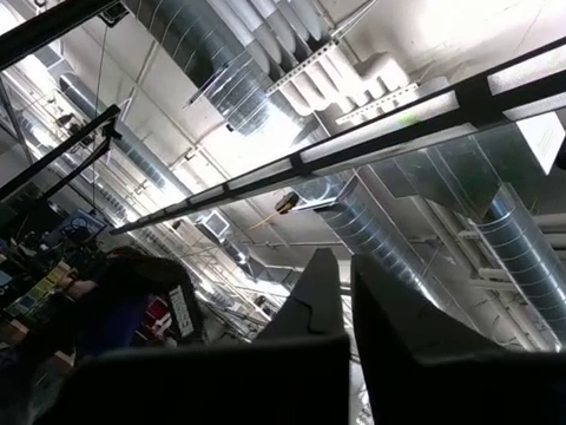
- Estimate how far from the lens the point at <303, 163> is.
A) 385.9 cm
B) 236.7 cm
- B
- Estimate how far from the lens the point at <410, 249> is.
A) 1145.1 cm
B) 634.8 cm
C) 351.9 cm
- C
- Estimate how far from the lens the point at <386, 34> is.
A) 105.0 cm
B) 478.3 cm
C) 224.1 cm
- C
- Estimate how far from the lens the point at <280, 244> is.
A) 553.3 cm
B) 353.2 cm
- A
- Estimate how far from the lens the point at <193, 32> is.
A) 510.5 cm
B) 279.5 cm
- B
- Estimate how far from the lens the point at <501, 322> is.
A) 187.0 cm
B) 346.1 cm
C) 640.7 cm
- B
